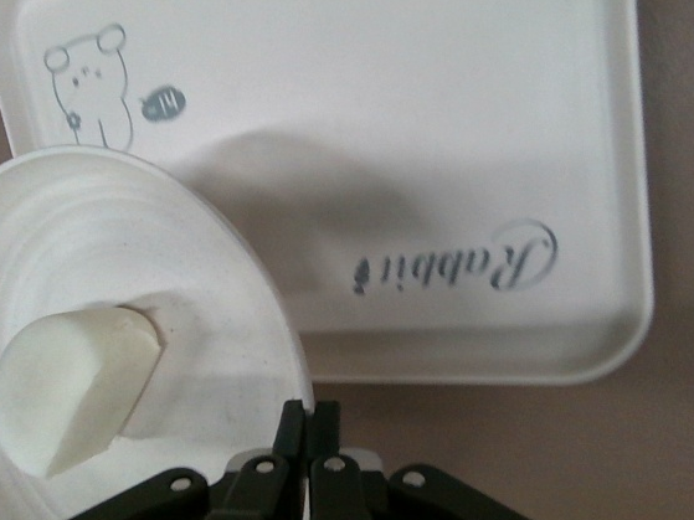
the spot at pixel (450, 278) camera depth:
20.4 cm
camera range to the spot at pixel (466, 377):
21.0 cm
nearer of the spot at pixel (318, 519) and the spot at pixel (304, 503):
the spot at pixel (318, 519)
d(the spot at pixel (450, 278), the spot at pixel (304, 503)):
10.7 cm
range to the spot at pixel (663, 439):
19.0 cm
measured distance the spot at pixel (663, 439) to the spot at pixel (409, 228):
13.1 cm
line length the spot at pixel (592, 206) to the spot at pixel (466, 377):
8.8 cm
